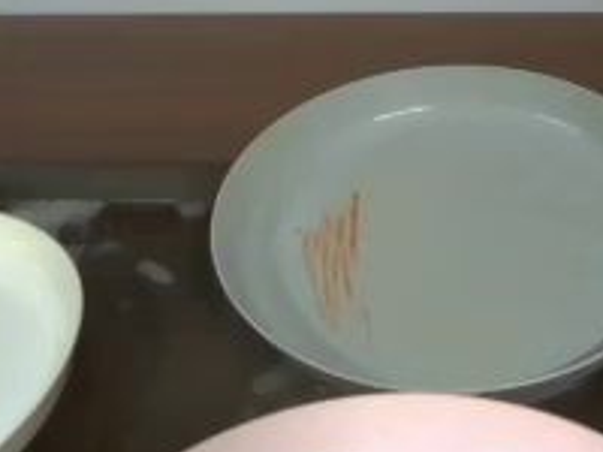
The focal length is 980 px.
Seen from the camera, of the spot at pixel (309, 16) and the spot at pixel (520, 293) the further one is the spot at pixel (309, 16).
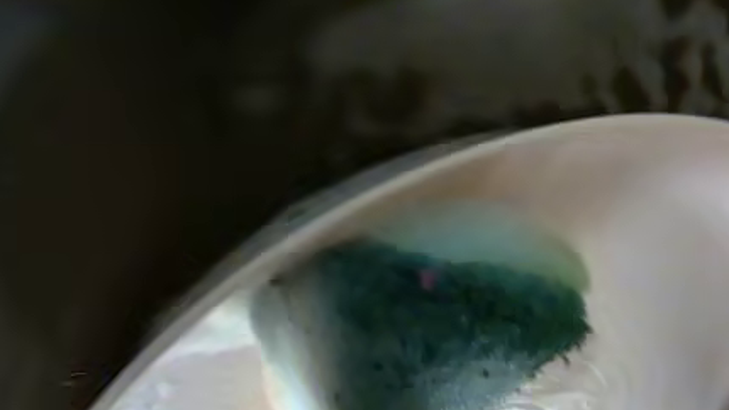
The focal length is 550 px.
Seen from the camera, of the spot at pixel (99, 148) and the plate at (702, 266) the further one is the plate at (702, 266).
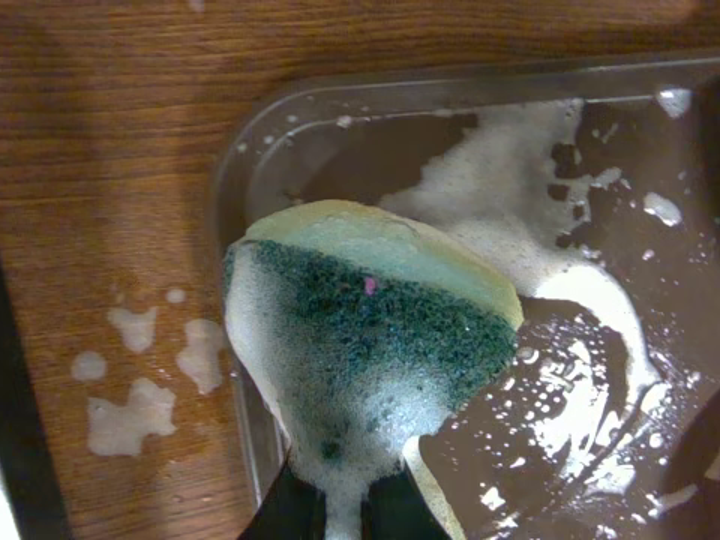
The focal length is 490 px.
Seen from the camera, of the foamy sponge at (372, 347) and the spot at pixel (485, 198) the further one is the spot at pixel (485, 198).
